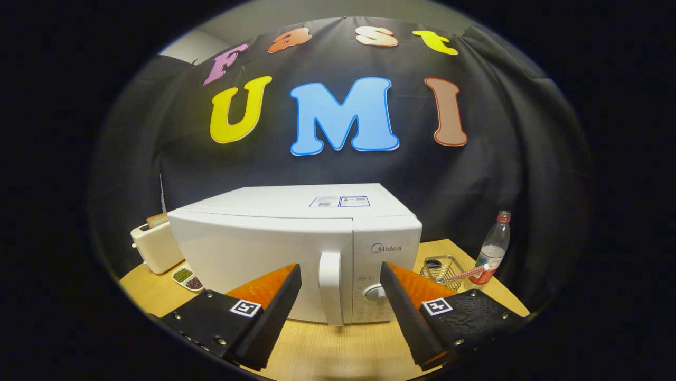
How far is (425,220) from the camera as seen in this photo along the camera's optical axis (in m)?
0.54

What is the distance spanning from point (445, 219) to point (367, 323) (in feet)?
1.54

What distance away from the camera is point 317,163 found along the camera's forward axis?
54.5 cm

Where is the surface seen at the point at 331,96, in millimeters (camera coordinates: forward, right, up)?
(482, -37, 385)

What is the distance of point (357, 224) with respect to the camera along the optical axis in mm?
162

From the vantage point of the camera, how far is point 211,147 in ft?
1.76

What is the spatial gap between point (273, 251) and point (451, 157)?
580mm

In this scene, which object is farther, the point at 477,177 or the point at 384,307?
the point at 477,177

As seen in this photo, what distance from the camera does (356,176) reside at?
1.777 feet

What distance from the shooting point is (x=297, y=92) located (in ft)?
1.59

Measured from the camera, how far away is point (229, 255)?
17.4 cm

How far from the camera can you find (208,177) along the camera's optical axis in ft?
1.85

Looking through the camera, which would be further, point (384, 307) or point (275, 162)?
point (275, 162)

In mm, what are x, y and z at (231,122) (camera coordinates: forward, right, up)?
(518, -442, 340)

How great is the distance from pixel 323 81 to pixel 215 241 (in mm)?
612

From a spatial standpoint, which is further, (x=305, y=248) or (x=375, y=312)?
(x=375, y=312)

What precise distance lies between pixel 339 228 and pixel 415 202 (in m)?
0.45
